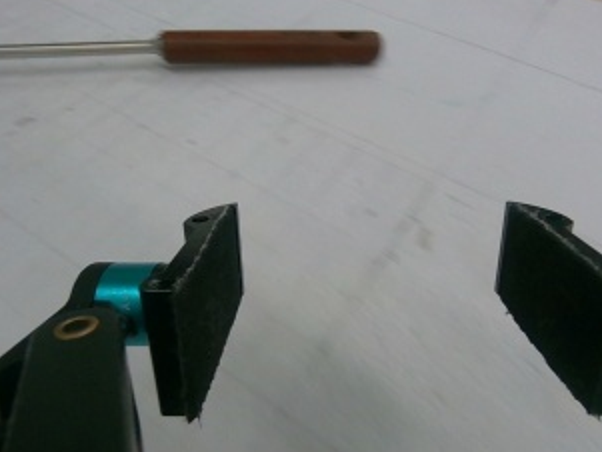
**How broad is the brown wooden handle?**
18 mm.

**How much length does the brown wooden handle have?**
122 mm.

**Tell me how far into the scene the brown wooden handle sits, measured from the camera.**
247 mm.

